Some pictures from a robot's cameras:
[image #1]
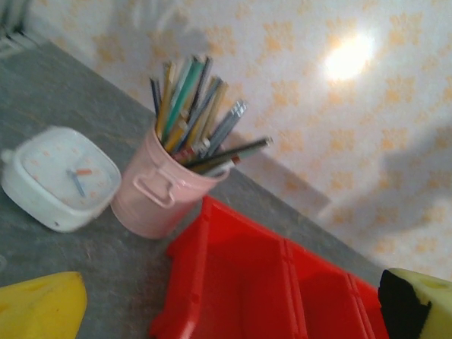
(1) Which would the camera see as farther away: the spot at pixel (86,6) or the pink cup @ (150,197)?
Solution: spot at pixel (86,6)
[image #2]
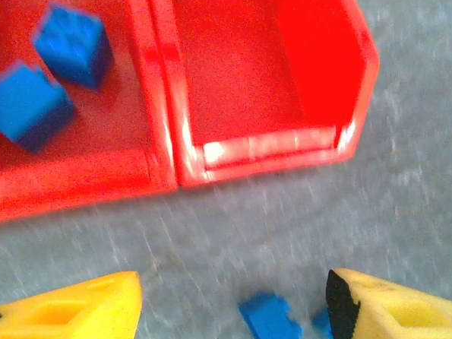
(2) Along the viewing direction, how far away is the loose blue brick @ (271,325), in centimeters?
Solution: 16.7
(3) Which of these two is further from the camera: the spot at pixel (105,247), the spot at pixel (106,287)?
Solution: spot at pixel (105,247)
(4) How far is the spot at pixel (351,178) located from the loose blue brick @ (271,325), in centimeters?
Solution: 12.9
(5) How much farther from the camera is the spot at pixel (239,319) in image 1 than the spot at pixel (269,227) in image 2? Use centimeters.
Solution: 13.0
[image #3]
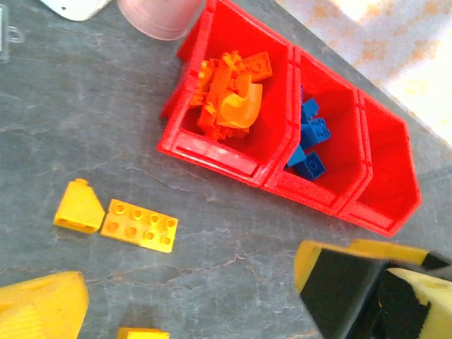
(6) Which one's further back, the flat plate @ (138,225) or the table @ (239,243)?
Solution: table
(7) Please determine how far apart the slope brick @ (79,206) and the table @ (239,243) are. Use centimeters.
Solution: 16.8
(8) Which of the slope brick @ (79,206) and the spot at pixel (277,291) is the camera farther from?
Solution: spot at pixel (277,291)
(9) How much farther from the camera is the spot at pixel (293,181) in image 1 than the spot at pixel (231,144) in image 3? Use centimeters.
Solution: 26.2
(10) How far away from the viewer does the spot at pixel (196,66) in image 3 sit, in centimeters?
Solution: 27.0
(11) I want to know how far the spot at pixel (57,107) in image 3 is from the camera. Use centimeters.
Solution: 27.0
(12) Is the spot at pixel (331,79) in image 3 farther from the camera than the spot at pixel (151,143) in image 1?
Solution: yes
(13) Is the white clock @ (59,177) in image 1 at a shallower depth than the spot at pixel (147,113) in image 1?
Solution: yes
